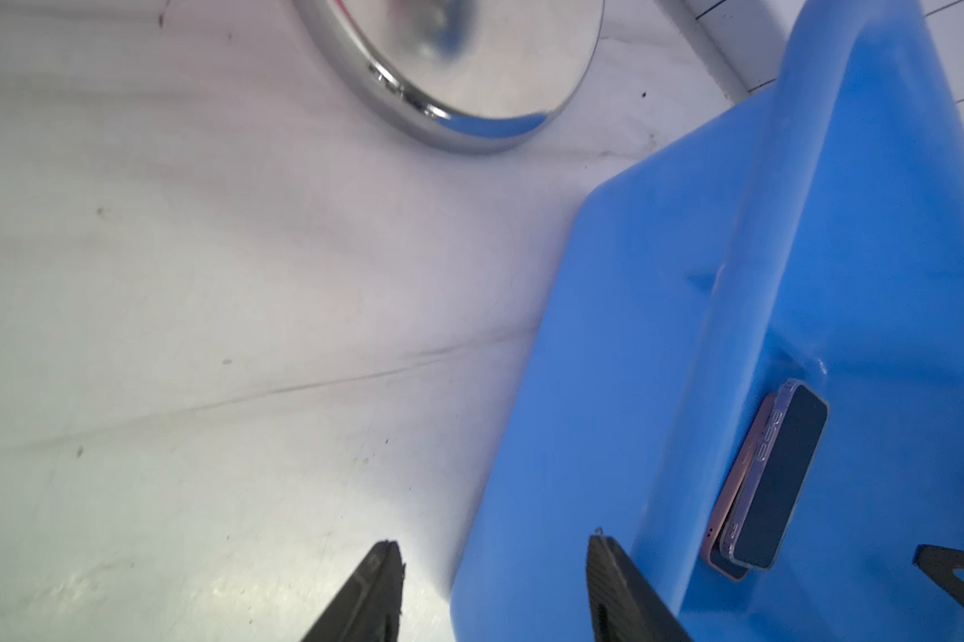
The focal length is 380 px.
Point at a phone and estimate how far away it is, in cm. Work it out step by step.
Pixel: (764, 505)
Endpoints: (741, 565), (809, 388)
Size in the image = sqrt((809 - 741)^2 + (565 - 388)^2) = 190 px
Physical size: about 14.2 cm
Distance from the camera = focal length * physical size / size in the image = 380 * 14.2 / 190 = 28.4 cm
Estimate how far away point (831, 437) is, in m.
0.312
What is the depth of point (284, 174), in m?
0.151
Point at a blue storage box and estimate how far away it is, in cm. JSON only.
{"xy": [734, 264], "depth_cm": 10.1}
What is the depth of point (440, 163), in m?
0.179
